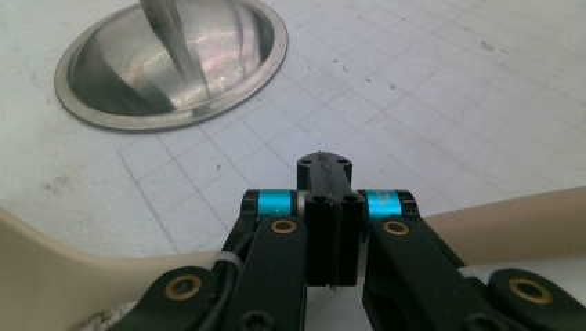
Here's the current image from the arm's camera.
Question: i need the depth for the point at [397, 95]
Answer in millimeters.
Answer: About 164 mm.

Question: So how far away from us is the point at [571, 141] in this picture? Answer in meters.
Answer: About 0.141 m.

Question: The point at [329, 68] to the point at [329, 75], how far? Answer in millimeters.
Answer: About 7 mm.

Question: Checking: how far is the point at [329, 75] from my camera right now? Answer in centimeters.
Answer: About 17.6 cm.

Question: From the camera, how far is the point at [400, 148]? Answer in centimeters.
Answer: About 14.3 cm.

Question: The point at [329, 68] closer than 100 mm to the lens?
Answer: No.

